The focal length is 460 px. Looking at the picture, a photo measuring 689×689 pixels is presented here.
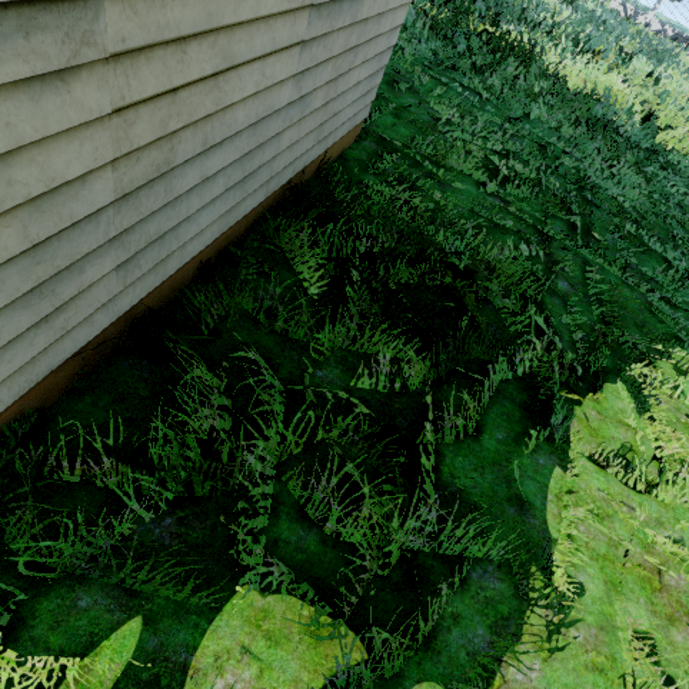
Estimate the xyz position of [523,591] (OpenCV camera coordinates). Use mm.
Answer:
(1286, 1756, 3377)

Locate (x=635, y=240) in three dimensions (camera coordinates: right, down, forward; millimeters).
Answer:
(4986, -1796, 7756)

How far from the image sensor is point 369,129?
7.17 metres

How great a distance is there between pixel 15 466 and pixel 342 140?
5219 millimetres

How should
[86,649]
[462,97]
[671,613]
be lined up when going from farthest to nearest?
[462,97]
[671,613]
[86,649]

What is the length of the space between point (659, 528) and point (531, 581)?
1619 millimetres

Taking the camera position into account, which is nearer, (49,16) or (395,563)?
(49,16)

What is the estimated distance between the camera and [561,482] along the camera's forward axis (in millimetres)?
4128

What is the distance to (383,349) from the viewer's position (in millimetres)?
4297

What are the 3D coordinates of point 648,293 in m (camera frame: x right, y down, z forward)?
(4.54, -0.78, 6.81)

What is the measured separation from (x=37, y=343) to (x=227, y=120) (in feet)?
6.07

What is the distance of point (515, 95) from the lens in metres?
11.0

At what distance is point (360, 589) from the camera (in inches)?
116

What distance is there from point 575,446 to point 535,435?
0.53m

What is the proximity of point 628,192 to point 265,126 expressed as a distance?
8.50 m

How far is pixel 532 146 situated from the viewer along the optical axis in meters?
9.18

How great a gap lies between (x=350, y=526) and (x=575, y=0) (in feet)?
110

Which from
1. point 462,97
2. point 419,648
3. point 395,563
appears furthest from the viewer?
point 462,97

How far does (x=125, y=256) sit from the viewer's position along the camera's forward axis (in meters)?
2.83

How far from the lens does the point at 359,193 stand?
5.91 meters

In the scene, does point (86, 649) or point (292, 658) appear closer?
point (86, 649)

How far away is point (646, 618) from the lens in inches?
142
